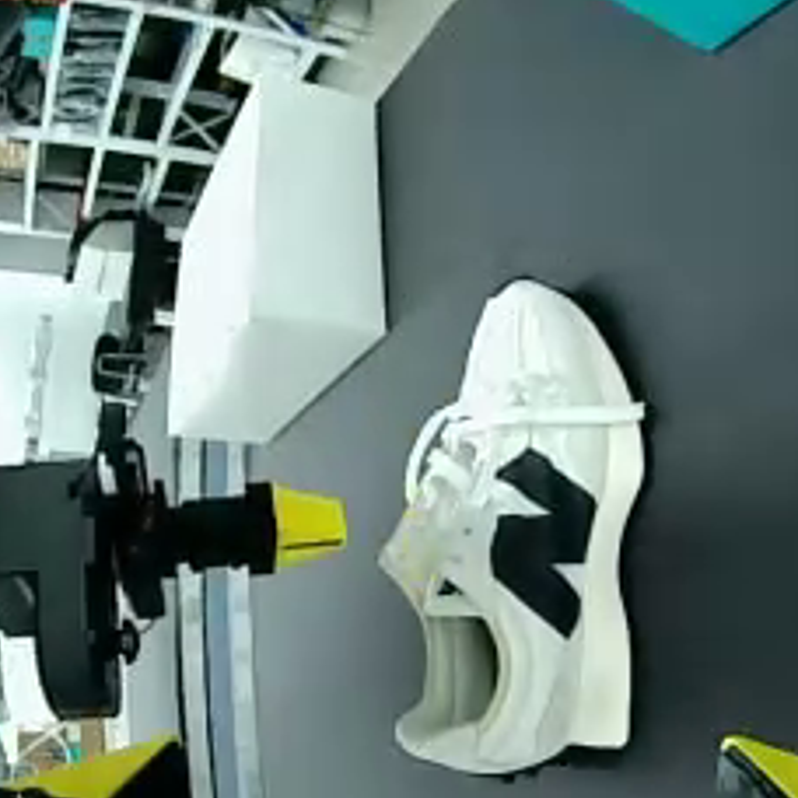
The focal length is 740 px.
> How wide does the shoe measure?
122 mm
> From this vantage point, how far off is the shoe?
392 mm
